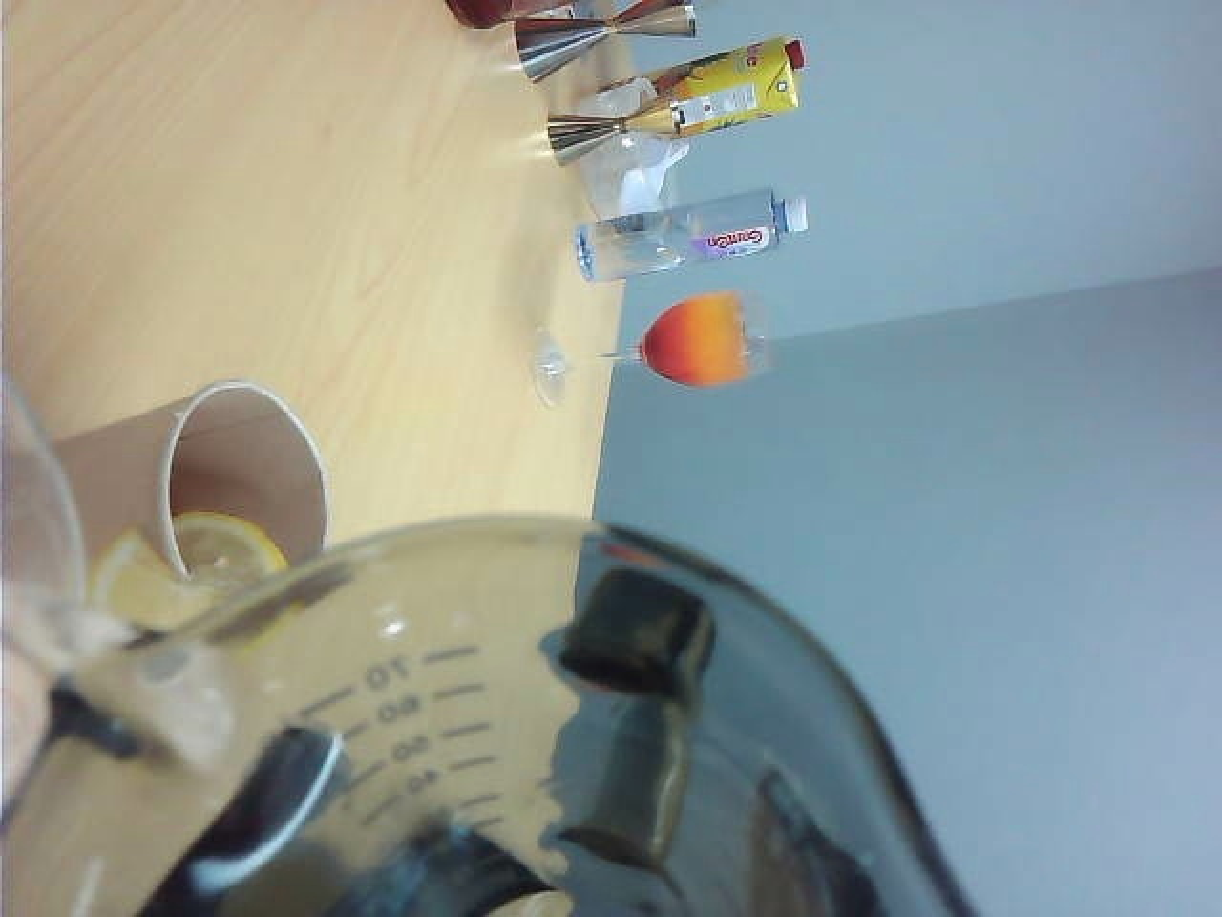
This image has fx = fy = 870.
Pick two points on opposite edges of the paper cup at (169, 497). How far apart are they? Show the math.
Actual span ~ 7.4 cm
Endpoints: (82, 523), (317, 454)
Span in the image = sqrt((317 - 82)**2 + (523 - 454)**2) = 245 px
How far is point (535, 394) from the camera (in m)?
0.744
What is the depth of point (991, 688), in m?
1.622
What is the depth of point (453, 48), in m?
0.678
